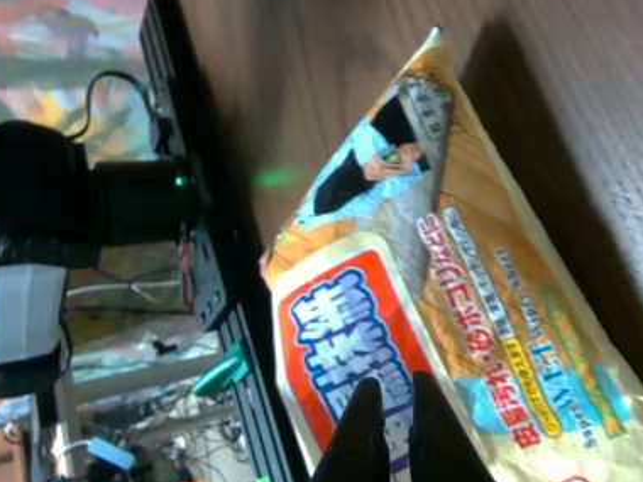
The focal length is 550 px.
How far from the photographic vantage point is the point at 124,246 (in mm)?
412

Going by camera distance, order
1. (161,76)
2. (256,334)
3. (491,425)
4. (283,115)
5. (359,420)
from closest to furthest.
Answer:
(359,420) < (491,425) < (283,115) < (256,334) < (161,76)

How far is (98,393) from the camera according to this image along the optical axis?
1.512m

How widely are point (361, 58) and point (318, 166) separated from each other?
70 millimetres

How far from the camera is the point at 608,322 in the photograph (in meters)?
0.168

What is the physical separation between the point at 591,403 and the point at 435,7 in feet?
0.525

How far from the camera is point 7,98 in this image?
3.593 feet

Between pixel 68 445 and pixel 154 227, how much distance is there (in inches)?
42.78

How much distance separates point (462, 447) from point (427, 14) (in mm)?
198

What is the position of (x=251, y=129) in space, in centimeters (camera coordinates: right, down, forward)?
(-4.8, -7.8, 38.5)

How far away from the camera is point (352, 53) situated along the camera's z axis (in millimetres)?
272

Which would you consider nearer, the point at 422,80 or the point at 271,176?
the point at 422,80

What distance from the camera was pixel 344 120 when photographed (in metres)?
0.285

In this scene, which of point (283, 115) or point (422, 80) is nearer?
point (422, 80)

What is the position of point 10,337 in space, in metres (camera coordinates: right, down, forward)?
(-0.255, 0.079, 0.485)

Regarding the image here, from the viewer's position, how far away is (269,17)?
1.125ft

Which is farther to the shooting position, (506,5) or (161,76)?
(161,76)

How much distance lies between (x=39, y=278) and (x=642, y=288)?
0.392 metres

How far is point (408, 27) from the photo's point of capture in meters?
0.233

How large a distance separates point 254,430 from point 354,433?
331 mm

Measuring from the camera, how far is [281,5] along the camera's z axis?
328mm

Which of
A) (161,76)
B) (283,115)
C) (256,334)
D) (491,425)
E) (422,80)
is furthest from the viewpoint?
(161,76)

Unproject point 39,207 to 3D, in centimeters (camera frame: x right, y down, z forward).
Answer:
(-17.5, -2.2, 36.2)
